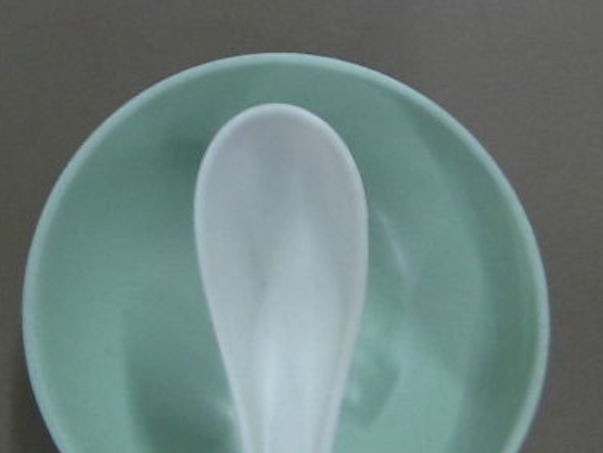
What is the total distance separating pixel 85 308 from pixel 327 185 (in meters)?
0.083

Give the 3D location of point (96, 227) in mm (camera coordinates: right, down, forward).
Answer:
(-59, 0, 209)

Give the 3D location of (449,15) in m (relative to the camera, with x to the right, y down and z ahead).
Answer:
(0.050, -0.071, 0.251)

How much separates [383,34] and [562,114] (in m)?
0.064

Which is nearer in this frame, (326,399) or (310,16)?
(326,399)

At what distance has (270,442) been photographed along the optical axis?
148mm

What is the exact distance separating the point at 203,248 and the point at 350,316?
39 millimetres

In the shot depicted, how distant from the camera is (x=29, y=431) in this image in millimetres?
245

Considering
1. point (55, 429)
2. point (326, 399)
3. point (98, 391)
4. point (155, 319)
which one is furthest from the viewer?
point (155, 319)

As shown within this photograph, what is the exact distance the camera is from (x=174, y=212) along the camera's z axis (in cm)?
22.9

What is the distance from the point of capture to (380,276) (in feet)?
0.789

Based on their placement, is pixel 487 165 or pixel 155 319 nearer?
pixel 487 165

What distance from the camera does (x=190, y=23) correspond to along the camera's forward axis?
0.249 meters

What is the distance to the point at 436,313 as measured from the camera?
0.748 ft

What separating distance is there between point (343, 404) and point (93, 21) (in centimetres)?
15.4

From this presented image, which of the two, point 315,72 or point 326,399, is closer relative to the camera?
point 326,399

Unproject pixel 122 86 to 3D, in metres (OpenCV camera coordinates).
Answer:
(-0.062, -0.048, 0.248)

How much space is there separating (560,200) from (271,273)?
4.91 inches

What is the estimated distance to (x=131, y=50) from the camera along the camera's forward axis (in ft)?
0.815

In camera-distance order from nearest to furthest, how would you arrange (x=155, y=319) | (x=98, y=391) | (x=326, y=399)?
(x=326, y=399), (x=98, y=391), (x=155, y=319)

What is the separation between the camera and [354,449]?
23.3 centimetres

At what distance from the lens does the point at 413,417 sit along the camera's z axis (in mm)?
227
